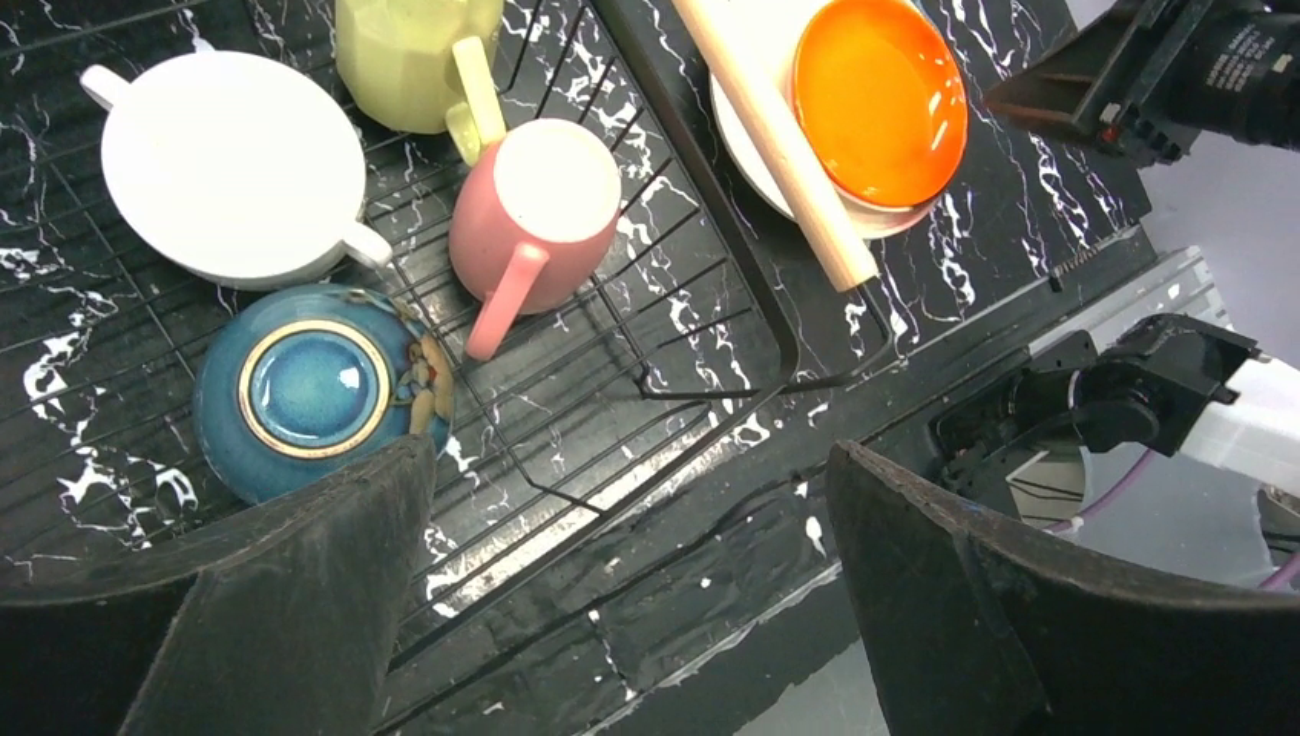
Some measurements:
Of two statements, 'the blue-teal bowl located at column 327, row 368 is left of the centre' and 'the blue-teal bowl located at column 327, row 368 is right of the centre', which is true, the first or the second?
Answer:
the first
To pass between the pink mug and the white cup without going around either, which side of the white cup should the fingers skim past, right or left?
Answer:
right
Which way would a fan aimed from the white cup at the pink mug push the air, left or right as seen by the camera?
Answer:
right
